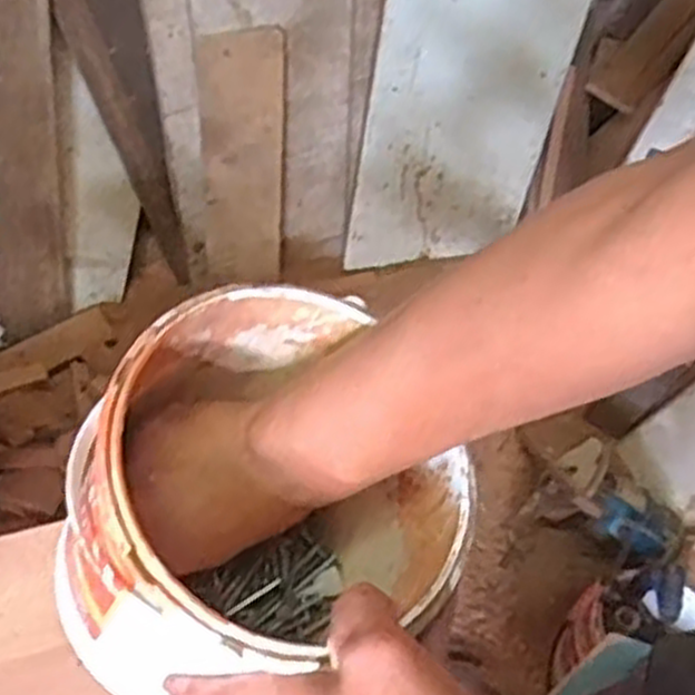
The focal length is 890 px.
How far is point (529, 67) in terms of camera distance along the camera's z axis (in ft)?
5.34

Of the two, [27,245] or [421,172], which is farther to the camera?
[421,172]

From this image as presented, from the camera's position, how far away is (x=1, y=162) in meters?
1.44

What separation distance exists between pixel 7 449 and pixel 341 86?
0.84 meters

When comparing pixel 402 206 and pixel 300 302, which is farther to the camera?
pixel 402 206

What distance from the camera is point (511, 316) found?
339mm

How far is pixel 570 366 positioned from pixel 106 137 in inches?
54.58

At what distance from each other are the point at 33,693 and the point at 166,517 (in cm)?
31.7

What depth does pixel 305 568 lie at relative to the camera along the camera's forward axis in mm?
560

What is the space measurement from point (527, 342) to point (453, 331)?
32 mm

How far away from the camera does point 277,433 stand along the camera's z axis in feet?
1.46

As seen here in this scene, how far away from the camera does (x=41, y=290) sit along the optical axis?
1620 millimetres

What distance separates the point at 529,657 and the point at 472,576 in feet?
0.49

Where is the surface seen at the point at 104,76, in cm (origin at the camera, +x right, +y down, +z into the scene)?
(-41.2, -45.9, 147.3)

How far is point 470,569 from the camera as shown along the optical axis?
5.028 feet

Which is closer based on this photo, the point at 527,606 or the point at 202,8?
the point at 202,8

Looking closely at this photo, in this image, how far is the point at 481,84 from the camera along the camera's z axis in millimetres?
1632

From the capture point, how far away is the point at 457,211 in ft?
6.07

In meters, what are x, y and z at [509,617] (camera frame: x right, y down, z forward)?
(0.263, 0.440, 1.493)

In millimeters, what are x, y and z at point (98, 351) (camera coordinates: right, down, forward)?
(-470, 7, 1660)

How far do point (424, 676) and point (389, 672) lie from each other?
0.01 metres

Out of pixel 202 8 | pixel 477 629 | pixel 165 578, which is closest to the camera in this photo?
pixel 165 578

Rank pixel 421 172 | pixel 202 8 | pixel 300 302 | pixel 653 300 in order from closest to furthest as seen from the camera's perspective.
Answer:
pixel 653 300 < pixel 300 302 < pixel 202 8 < pixel 421 172
